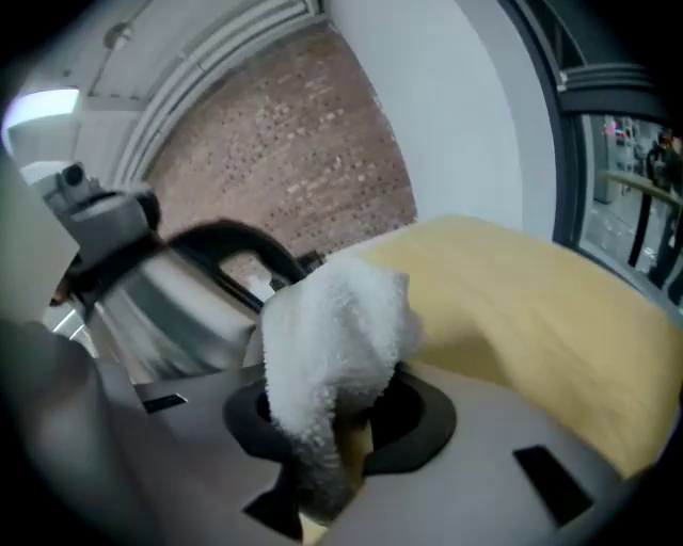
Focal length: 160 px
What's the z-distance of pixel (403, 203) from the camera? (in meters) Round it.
Its depth is about 1.38 m.
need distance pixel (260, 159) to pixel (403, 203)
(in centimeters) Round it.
They're about 138 cm apart.
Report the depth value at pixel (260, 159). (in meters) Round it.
1.20 m from the camera.
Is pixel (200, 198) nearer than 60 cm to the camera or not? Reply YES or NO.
NO
